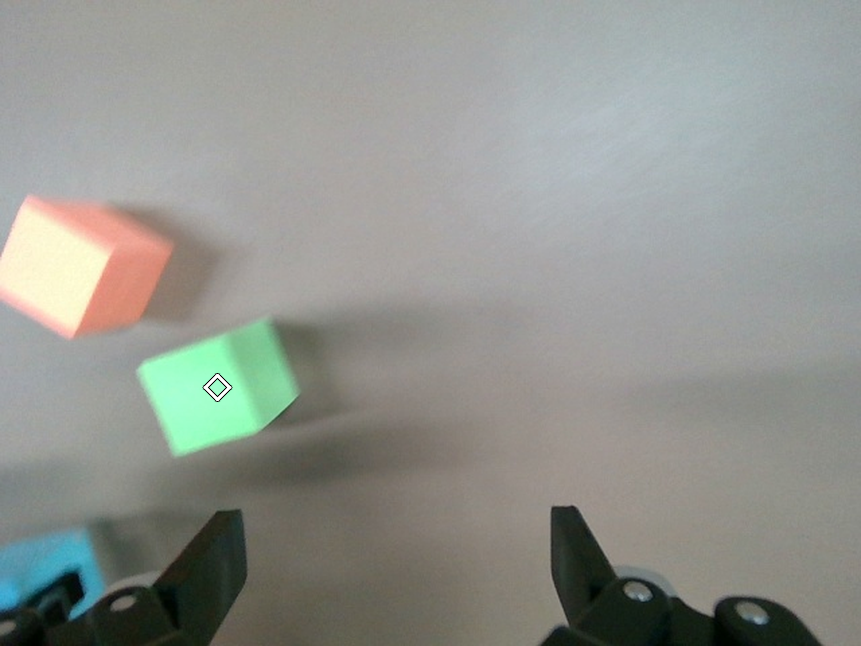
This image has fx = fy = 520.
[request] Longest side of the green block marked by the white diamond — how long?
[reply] roughly 0.089m
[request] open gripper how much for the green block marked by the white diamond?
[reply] roughly 0.061m
